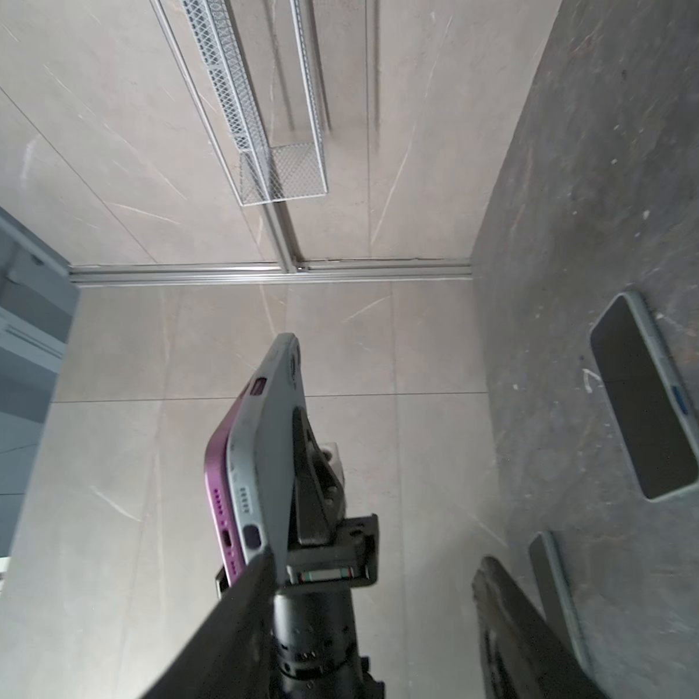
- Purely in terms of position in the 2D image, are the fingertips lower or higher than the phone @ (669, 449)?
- lower
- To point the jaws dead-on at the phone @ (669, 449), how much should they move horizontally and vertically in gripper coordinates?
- 214 millimetres to the right and 99 millimetres down
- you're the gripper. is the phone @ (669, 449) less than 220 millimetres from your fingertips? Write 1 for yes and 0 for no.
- 0
